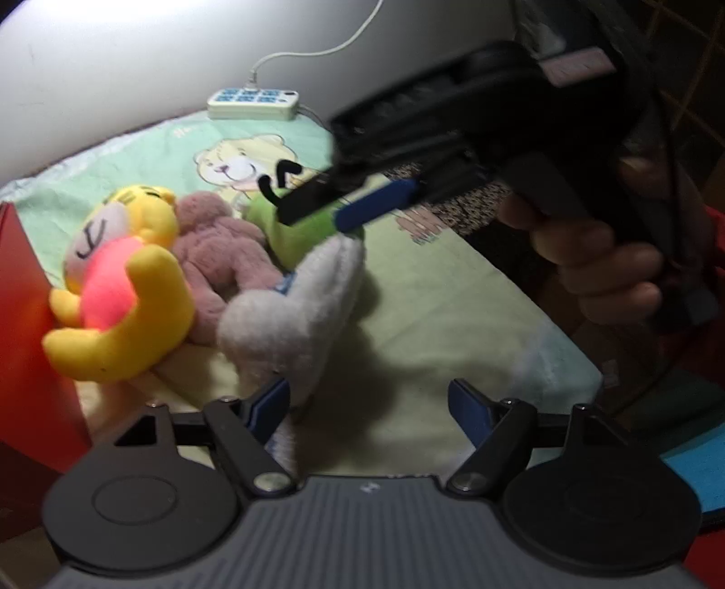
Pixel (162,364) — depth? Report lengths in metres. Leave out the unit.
0.217
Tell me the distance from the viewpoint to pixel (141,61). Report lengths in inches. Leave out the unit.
14.6
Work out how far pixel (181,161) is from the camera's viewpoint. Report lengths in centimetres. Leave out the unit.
39.5
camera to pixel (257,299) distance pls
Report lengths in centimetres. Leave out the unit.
18.2
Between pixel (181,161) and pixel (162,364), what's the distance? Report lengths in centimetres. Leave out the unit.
32.7
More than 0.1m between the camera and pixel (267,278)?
yes
